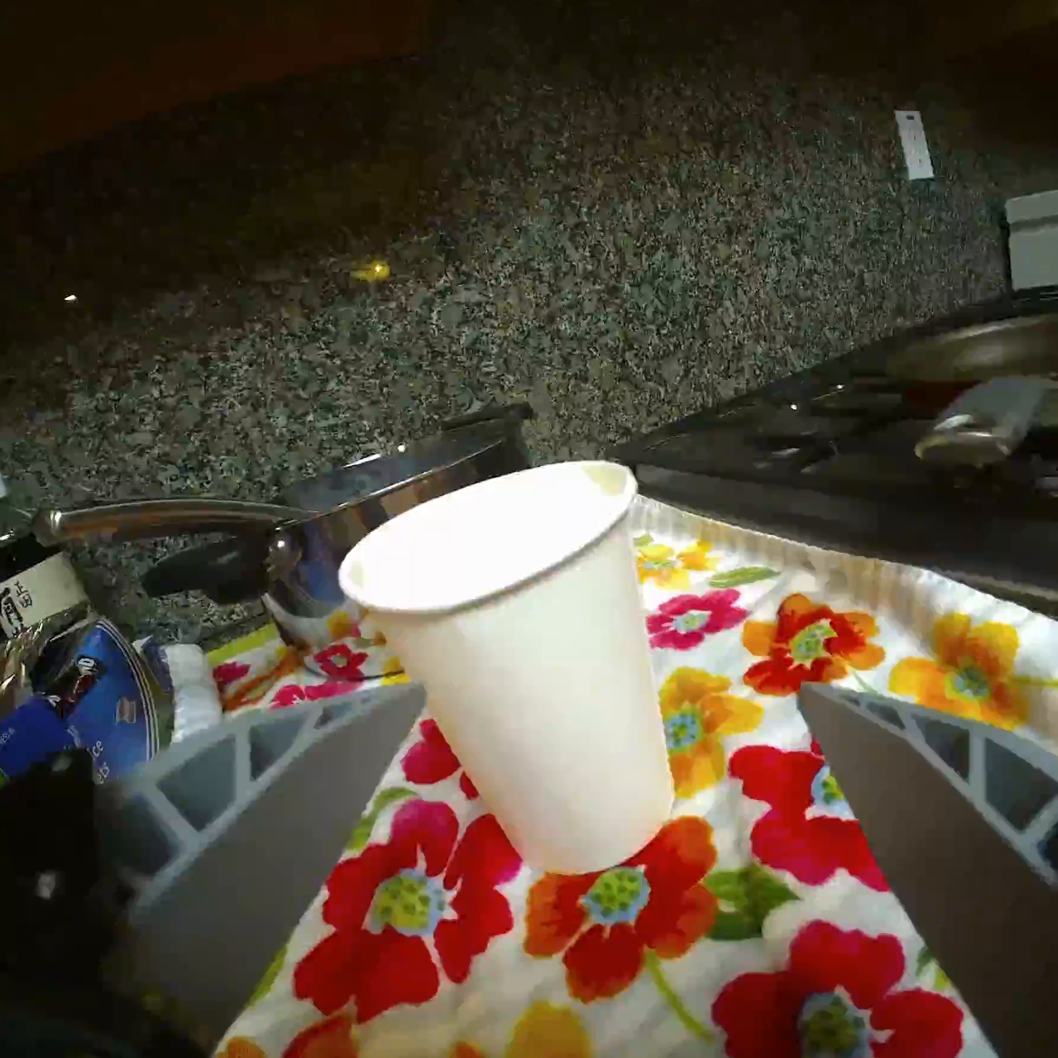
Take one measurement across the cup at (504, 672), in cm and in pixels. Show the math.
True span: about 12.1 cm
Opposite edges: (481, 481), (529, 867)
Span in pixels = sqrt((529 - 481)^2 + (867 - 481)^2) = 389 px
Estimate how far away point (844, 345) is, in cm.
81.7
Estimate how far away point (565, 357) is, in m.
0.62
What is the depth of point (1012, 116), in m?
0.95
